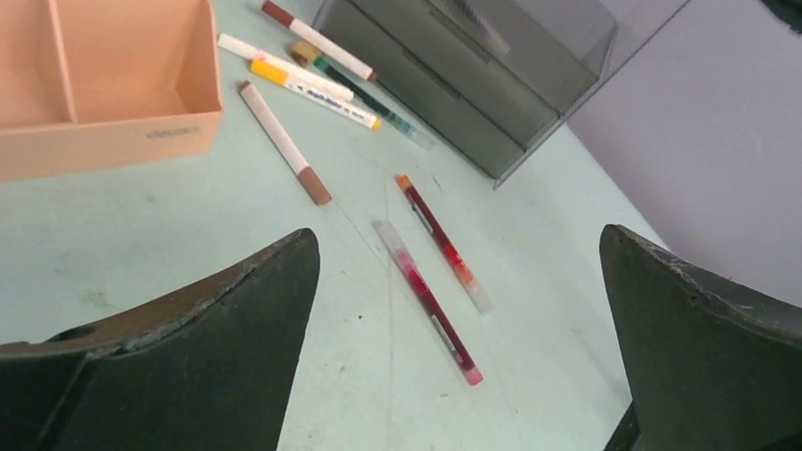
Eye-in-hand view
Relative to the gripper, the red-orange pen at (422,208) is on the left.
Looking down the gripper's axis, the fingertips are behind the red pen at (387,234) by 138 millimetres.
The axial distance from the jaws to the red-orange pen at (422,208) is 173 millimetres.
